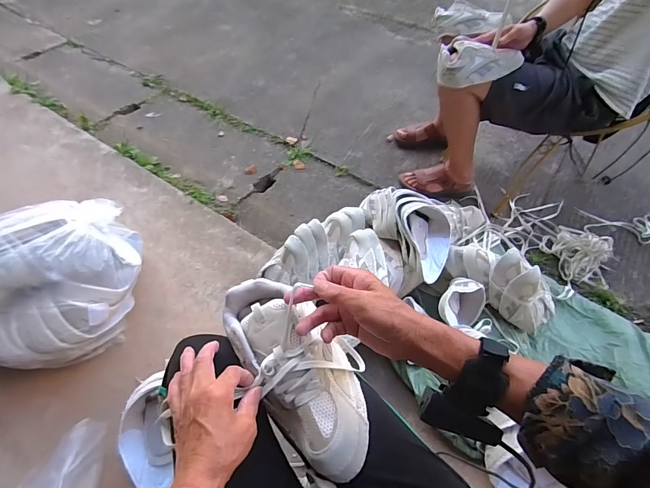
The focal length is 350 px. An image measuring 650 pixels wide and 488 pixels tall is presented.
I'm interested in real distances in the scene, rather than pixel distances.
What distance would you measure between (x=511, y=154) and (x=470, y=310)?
1.991ft

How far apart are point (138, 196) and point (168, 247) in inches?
9.55

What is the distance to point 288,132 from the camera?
4.370 feet

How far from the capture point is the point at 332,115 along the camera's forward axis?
4.501 ft

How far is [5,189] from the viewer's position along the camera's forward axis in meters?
1.136

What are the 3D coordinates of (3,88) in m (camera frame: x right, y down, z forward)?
(-1.334, -0.646, 1.463)

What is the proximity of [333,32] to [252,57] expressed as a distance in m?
0.428

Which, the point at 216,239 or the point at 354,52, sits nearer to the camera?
the point at 216,239

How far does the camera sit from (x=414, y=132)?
1.210 metres

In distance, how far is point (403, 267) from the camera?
860 mm

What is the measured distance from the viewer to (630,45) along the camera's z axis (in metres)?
0.755

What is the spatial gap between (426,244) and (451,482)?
56.0 centimetres

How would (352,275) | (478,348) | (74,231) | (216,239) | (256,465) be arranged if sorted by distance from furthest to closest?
(216,239), (74,231), (256,465), (352,275), (478,348)

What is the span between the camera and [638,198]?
2.969ft

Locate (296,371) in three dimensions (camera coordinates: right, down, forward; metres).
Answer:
(-0.031, 0.138, 0.381)

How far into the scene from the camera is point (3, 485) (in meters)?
0.681

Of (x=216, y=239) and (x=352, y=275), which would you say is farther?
(x=216, y=239)

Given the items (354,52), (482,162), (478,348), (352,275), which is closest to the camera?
(478,348)

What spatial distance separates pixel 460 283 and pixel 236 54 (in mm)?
1464

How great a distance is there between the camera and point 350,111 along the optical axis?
137.7 centimetres

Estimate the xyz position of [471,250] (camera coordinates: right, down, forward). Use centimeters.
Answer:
(34.6, 1.4, 83.6)

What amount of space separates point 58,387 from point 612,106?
1.381 meters

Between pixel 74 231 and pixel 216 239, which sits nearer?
pixel 74 231
